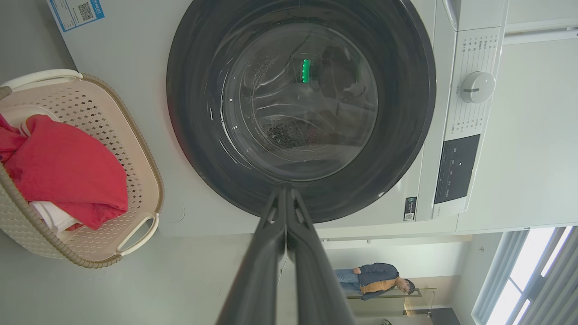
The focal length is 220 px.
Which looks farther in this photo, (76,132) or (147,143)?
(147,143)

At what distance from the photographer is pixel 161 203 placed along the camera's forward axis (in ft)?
1.484

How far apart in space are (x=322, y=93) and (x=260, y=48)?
140 millimetres

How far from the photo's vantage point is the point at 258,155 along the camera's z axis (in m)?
0.472

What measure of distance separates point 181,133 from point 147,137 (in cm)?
10.4

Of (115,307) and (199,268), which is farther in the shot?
(199,268)

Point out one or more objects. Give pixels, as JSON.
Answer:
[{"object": "person", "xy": [373, 280]}]

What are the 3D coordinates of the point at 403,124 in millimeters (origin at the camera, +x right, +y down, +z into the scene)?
(190, -87, 369)

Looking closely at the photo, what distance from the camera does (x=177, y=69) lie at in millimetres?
360

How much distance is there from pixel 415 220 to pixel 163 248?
0.678m

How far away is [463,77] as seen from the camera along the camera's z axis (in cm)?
35.8

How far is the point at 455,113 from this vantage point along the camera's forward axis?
385 millimetres

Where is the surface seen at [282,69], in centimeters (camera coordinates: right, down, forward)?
(-1.4, -20.4, 41.8)

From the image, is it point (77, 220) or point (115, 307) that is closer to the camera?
point (77, 220)

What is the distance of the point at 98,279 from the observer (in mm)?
439

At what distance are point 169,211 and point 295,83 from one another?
16.77 inches

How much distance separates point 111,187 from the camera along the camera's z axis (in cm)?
37.6

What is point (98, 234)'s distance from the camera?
0.380m
